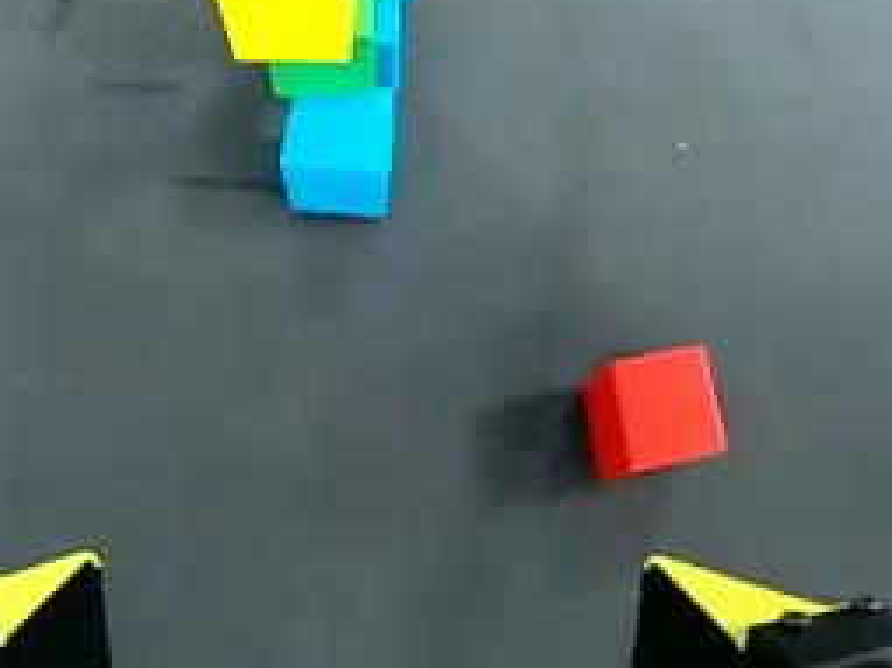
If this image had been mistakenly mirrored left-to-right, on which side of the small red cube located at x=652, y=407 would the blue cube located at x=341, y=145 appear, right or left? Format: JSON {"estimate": "right"}
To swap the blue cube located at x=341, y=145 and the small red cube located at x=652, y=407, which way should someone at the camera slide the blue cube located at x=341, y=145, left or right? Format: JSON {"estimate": "right"}
